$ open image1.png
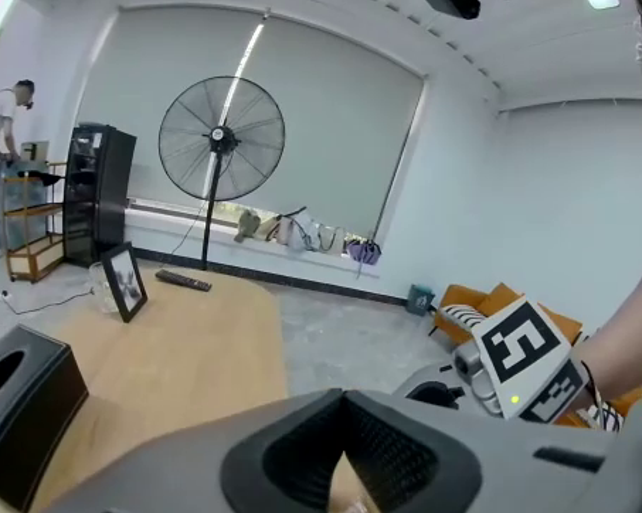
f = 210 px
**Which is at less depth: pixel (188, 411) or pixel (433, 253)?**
Pixel (188, 411)

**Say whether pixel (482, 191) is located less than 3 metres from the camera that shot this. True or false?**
True

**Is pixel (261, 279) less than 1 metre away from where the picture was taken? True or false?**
False

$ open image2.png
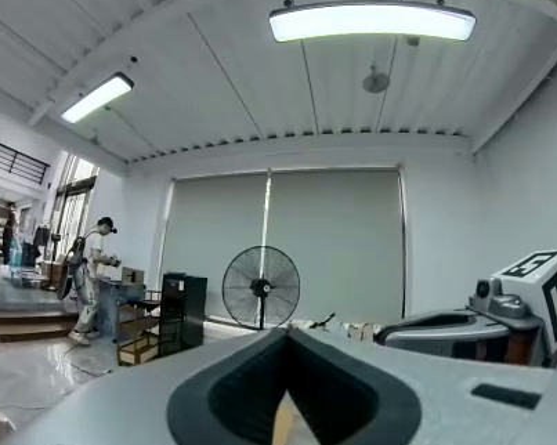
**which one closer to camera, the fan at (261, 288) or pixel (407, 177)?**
The fan at (261, 288)

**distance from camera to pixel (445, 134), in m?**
~2.1 metres

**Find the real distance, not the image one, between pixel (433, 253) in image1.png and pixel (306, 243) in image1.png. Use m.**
~1.4 metres

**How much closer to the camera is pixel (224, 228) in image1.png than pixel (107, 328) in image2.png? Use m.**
0.3 metres

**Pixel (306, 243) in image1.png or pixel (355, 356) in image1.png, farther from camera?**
Pixel (306, 243) in image1.png

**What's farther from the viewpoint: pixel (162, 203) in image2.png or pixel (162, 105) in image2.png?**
Pixel (162, 203) in image2.png

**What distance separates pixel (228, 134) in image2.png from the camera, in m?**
~2.7 metres

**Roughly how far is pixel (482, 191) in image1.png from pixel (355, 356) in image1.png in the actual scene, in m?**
~2.4 metres

